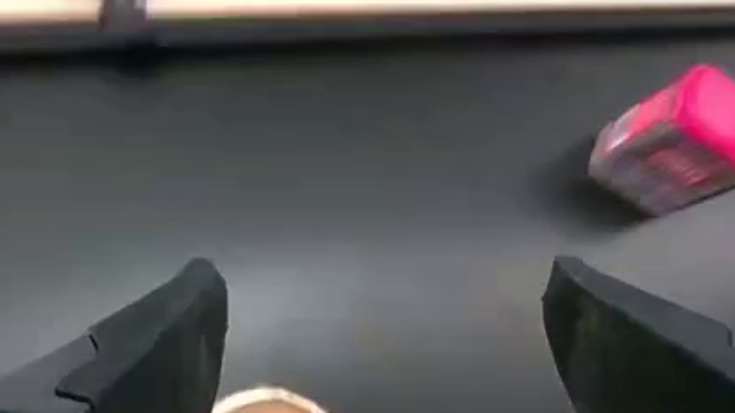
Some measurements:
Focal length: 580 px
<question>Robot, how far forward along the tool axis is the red cube-like box at [696, 140] from your fingertips? Tell me briefly.</question>
<answer>About 216mm.</answer>
<question>Do you need to move left to be aligned with the red cube-like box at [696, 140]? True or false?</question>
<answer>False.</answer>
